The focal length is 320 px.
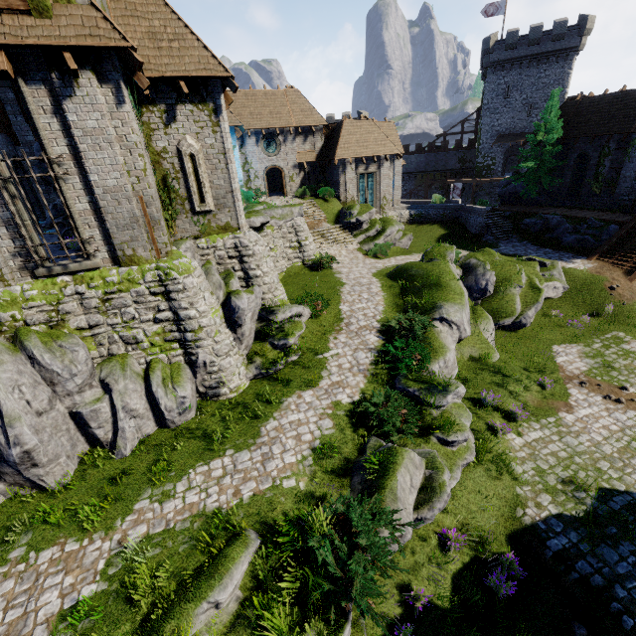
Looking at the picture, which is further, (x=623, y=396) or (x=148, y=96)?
(x=623, y=396)

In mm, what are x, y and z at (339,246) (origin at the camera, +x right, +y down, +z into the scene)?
(1747, -5809, 26000)

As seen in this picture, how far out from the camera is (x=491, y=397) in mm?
12508

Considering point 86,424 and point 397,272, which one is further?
point 397,272

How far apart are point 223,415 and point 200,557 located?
448cm

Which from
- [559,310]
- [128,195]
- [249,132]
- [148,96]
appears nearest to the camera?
[128,195]

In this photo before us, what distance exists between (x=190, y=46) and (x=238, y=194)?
5160 mm

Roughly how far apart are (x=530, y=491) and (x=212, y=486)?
9.73 m

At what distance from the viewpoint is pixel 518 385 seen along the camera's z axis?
1393 cm

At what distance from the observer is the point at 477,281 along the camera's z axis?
19.5m

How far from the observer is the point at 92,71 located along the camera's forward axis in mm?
8414

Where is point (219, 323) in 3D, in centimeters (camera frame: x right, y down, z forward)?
(-358, 20, 1151)

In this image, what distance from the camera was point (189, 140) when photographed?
12.3 metres

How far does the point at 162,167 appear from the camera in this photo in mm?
12422

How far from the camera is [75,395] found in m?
9.62

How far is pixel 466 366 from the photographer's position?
15.1 m

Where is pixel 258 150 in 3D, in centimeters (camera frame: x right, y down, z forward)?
(-549, -1553, 2950)

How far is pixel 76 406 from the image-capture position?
380 inches

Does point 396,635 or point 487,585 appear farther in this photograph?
point 487,585

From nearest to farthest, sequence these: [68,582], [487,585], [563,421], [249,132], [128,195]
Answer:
[68,582], [487,585], [128,195], [563,421], [249,132]

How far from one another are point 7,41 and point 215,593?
13111mm

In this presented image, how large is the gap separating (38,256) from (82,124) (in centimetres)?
410

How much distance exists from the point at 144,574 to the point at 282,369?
7646 millimetres
